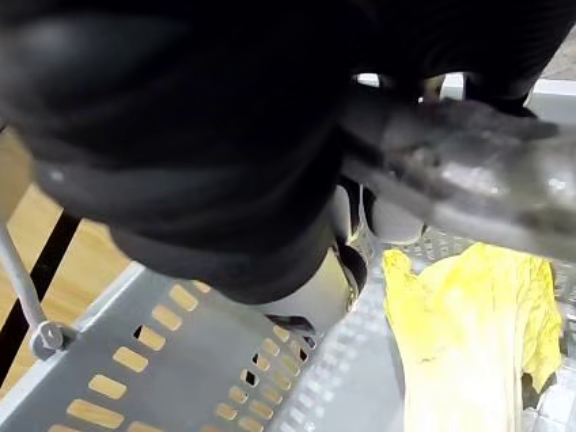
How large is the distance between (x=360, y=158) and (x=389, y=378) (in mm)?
275

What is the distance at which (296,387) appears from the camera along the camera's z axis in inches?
13.09

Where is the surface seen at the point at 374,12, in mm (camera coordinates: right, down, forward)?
(12, -29, 59)

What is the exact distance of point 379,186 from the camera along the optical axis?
7.1cm

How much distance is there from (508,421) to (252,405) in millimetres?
180

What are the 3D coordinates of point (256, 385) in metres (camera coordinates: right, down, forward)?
(-0.024, 0.127, 0.304)

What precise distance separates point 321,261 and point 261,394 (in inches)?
10.17

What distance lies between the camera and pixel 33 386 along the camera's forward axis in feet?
0.64

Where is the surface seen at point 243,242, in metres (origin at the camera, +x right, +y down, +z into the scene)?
(-0.007, 0.004, 0.068)

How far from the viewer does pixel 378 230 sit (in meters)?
0.11

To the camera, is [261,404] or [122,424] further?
[261,404]

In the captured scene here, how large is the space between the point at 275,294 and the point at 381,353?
262 millimetres

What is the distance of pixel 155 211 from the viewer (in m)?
0.06

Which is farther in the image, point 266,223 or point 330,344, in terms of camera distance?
point 330,344

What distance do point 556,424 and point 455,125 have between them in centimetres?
27.3

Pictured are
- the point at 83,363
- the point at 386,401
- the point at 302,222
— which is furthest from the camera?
the point at 386,401

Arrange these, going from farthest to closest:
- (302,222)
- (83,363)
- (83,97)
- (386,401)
(386,401) → (83,363) → (302,222) → (83,97)

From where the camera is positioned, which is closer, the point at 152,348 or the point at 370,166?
the point at 370,166

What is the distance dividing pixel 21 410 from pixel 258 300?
17.1cm

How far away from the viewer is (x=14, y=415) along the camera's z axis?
0.19 meters

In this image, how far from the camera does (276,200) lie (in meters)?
0.06

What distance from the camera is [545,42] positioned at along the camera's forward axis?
6.7 cm

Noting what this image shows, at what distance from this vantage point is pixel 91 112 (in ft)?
0.16
